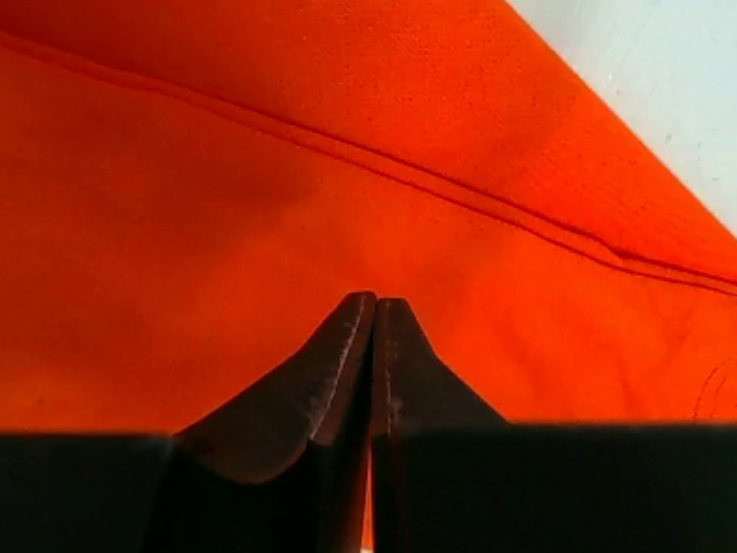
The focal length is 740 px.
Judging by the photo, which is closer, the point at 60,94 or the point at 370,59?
the point at 60,94

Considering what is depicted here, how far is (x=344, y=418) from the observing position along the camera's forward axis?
0.09 metres

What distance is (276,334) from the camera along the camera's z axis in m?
0.20

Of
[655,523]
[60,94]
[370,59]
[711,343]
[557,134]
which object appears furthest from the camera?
[711,343]

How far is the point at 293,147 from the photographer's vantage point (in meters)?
0.18

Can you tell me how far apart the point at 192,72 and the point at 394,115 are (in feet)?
0.17

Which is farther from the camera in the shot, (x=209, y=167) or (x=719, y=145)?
(x=719, y=145)

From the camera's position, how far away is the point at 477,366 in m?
0.23

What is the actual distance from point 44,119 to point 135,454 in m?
0.14

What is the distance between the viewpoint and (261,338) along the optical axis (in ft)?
0.64

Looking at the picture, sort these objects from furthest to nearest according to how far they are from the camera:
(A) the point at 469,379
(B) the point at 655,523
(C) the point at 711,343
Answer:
(C) the point at 711,343 > (A) the point at 469,379 > (B) the point at 655,523

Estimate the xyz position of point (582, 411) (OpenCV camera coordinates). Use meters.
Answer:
(0.074, 0.047, 0.254)

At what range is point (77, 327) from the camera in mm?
176

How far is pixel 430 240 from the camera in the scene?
0.666 ft

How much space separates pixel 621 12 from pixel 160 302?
0.15 m

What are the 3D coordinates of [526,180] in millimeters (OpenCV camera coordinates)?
(45, -28, 208)

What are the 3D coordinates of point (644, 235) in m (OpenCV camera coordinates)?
(0.090, -0.013, 0.233)

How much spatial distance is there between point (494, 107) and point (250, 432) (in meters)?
0.14

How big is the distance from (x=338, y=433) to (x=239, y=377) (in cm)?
11.7

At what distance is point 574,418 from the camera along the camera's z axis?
0.833 feet

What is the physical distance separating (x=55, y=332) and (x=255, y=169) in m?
0.06

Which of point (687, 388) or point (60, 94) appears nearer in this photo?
point (60, 94)

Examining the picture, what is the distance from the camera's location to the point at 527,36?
0.19m
